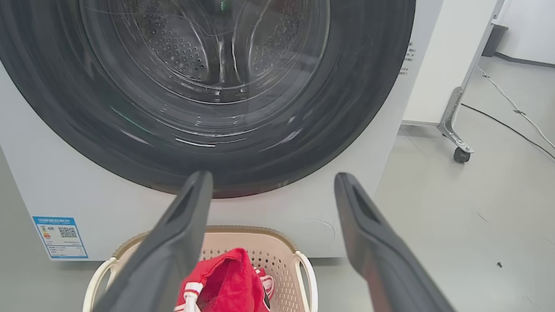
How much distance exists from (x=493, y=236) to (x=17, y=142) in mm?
965

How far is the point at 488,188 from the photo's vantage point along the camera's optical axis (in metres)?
0.918

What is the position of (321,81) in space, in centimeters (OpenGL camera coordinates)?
(5.8, 9.6, -39.7)

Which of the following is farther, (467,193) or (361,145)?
(467,193)

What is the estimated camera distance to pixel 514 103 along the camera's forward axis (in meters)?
1.616

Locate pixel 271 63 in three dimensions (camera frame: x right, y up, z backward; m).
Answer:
(-0.008, 0.127, -0.420)

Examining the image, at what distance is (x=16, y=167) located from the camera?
1.389 ft

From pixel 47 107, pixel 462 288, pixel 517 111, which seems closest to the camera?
pixel 47 107

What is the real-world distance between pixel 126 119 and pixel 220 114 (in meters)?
0.122

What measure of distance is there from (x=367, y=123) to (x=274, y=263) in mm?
251

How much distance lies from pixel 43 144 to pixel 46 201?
10.6 centimetres

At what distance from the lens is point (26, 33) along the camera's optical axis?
1.047 ft

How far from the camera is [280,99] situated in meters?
0.438

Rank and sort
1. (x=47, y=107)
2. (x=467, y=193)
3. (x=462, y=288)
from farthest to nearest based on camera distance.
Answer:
(x=467, y=193), (x=462, y=288), (x=47, y=107)

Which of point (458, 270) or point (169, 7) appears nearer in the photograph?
point (169, 7)

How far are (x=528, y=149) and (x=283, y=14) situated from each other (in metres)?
1.304

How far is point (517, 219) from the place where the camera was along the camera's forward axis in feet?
2.678

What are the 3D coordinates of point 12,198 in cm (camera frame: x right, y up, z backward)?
(-53.2, -8.5, -60.7)

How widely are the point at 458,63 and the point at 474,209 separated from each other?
503 mm

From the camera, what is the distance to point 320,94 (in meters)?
0.402

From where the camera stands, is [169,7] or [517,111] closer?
[169,7]

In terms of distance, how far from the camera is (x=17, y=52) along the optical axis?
1.063ft

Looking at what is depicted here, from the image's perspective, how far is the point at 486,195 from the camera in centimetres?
88.4
